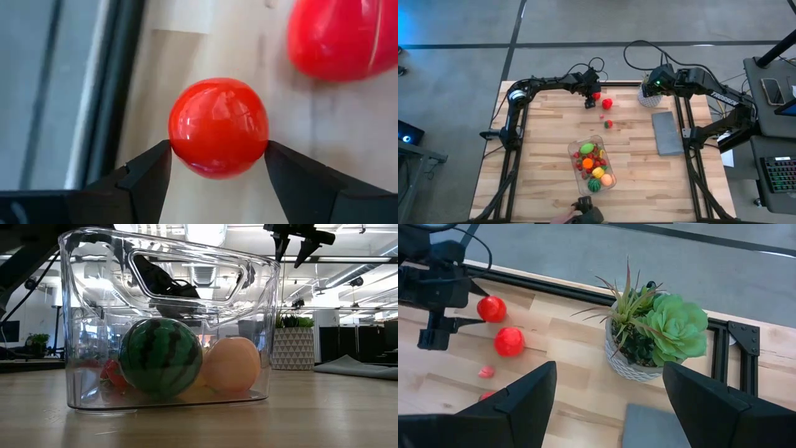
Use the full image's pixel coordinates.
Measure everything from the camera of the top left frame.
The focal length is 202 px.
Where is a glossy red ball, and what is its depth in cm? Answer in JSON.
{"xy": [217, 124], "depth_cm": 9.4}
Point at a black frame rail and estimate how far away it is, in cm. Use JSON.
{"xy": [115, 74], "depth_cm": 14.5}
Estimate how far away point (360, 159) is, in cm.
11.9
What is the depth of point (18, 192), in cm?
3.6
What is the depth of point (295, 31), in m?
0.091
